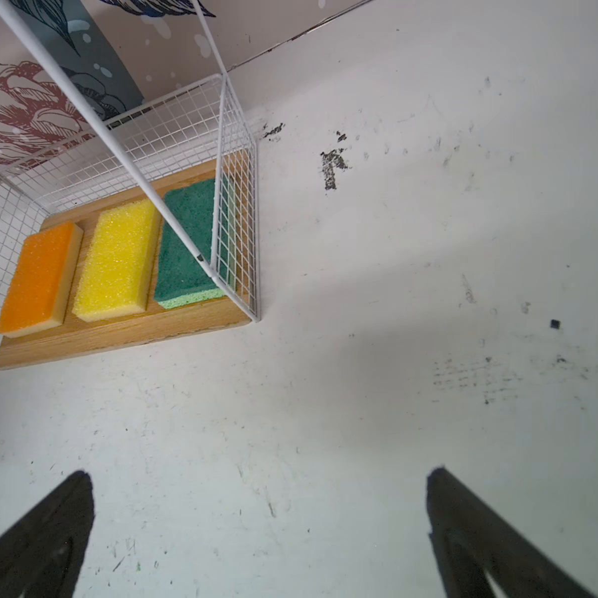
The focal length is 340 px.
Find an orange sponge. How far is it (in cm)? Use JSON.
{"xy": [33, 310], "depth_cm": 34.0}
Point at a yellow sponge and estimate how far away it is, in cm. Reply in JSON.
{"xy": [119, 262], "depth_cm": 32.2}
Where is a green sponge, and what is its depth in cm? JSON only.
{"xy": [186, 287], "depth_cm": 27.6}
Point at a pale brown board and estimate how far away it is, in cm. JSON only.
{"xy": [79, 337], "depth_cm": 32.8}
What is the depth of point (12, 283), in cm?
37.0
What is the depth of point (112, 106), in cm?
51.6
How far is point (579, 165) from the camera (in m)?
0.241
